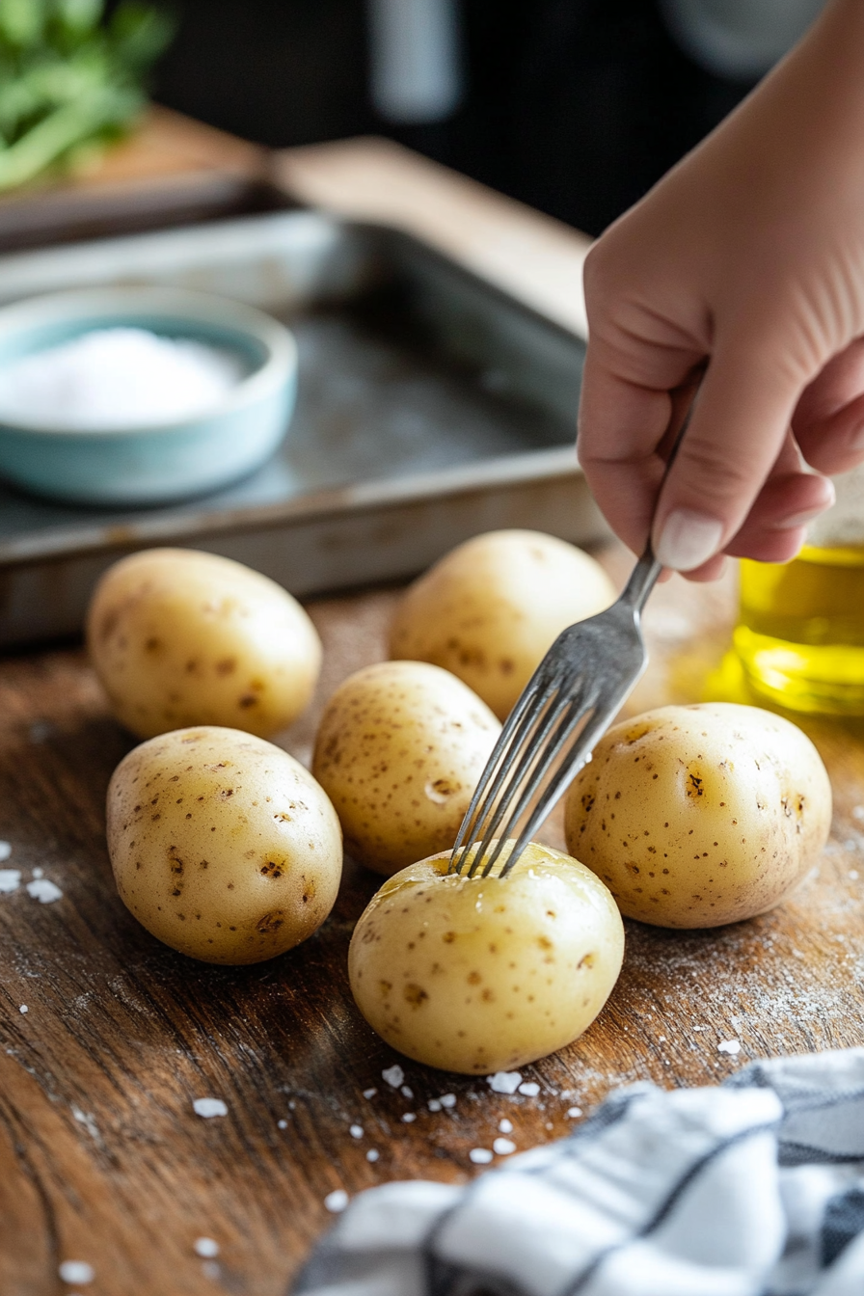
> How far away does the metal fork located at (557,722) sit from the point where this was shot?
50.4 centimetres
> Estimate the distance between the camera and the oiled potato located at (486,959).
47.1 centimetres
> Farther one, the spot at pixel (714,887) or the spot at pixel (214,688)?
The spot at pixel (214,688)
